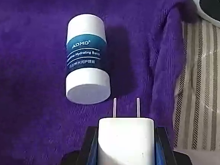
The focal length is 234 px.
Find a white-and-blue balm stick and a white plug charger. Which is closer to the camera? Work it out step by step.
White-and-blue balm stick: pixel (86, 59), depth ≈ 18.1 cm
White plug charger: pixel (125, 148), depth ≈ 10.2 cm
Depths: 10.2 < 18.1
Answer: white plug charger
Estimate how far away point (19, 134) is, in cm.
18.8
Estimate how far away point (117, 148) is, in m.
0.103
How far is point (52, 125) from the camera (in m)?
0.191
